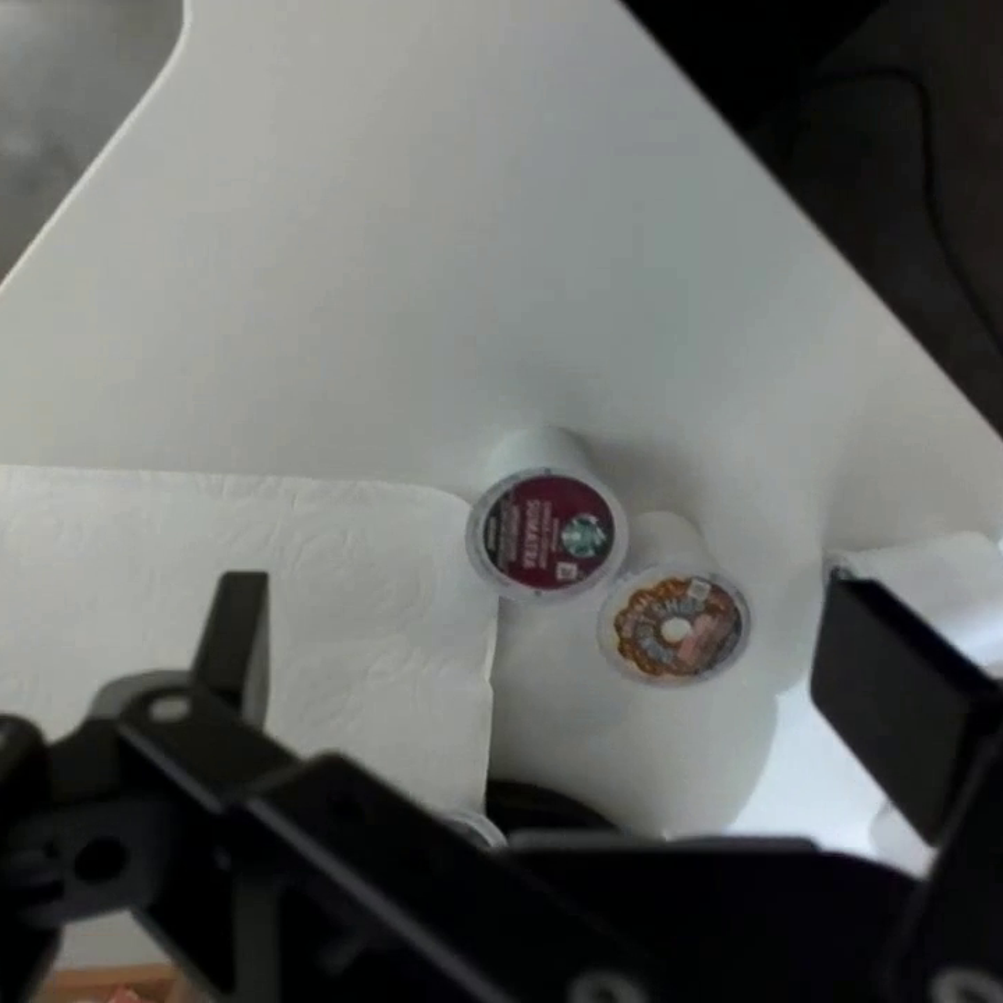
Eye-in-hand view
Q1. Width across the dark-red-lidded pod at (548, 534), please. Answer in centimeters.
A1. 4.7 cm.

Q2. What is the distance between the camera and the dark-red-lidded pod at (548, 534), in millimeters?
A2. 314 mm.

